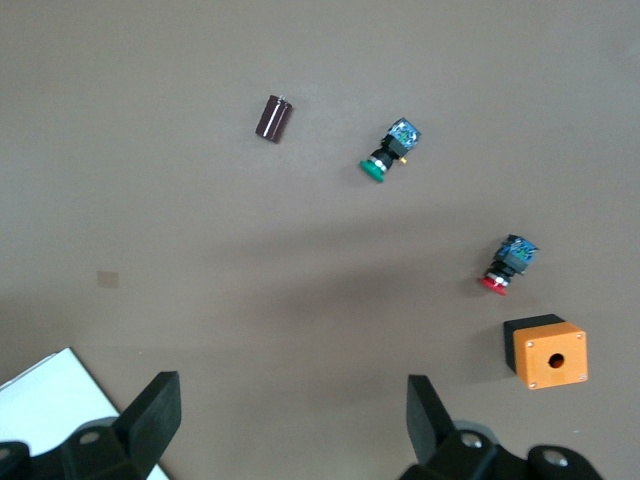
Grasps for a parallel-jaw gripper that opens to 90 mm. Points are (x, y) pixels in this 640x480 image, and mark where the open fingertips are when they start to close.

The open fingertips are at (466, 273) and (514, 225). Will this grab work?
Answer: No

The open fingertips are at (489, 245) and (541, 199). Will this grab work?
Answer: No

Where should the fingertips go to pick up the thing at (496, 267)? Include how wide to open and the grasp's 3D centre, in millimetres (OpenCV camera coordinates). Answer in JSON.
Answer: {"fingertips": [[486, 254], [518, 277]], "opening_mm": 58, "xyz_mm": [247, 33, 528]}

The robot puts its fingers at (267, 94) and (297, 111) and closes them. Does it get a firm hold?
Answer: Yes

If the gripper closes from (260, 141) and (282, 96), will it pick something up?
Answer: Yes

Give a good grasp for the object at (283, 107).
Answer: [[256, 112], [293, 128]]

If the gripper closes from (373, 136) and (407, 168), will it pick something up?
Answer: Yes

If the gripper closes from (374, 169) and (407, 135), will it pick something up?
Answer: No

